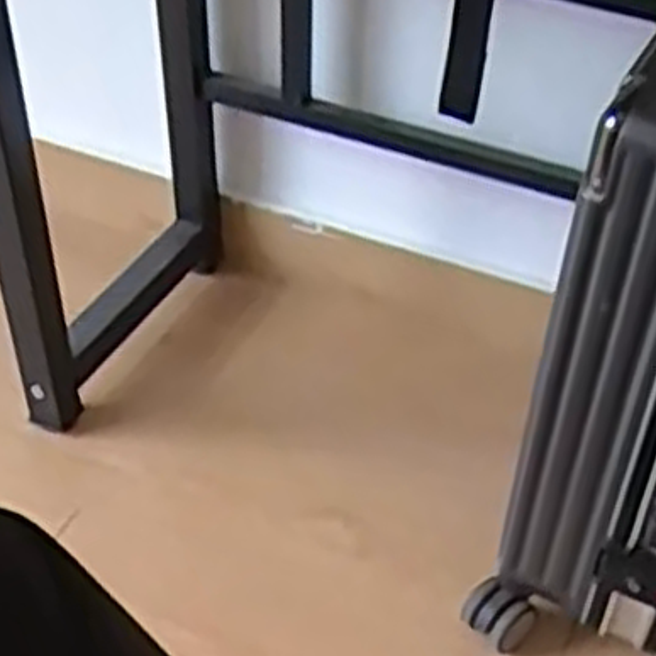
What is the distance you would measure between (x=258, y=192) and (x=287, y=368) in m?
0.199

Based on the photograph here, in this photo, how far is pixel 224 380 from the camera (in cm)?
127.3

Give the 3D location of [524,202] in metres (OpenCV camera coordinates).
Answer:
(0.209, -0.133, 1.228)

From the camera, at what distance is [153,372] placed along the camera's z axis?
4.117 feet

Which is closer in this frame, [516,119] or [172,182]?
[516,119]

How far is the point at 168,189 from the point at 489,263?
0.367m

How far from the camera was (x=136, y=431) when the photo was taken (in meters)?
1.212

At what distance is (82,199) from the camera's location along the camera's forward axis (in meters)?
1.275

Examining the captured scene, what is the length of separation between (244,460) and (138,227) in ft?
0.958

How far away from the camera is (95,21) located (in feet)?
3.994

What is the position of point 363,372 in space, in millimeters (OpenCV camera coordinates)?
(42, 52, 1356)

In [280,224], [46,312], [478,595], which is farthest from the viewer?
[280,224]

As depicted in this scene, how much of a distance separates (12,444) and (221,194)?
1.211ft

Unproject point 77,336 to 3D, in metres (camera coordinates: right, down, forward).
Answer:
(-0.255, 0.010, 1.207)

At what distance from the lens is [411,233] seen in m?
1.284

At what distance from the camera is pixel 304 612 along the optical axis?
1.065m

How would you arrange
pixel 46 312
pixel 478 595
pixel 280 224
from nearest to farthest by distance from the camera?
pixel 478 595, pixel 46 312, pixel 280 224

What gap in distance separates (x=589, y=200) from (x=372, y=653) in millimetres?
490

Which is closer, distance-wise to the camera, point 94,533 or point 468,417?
point 94,533

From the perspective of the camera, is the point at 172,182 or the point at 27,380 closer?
the point at 27,380

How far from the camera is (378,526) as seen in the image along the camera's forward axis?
3.722 ft

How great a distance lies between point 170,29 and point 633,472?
2.265 feet

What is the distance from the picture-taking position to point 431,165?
1223 millimetres
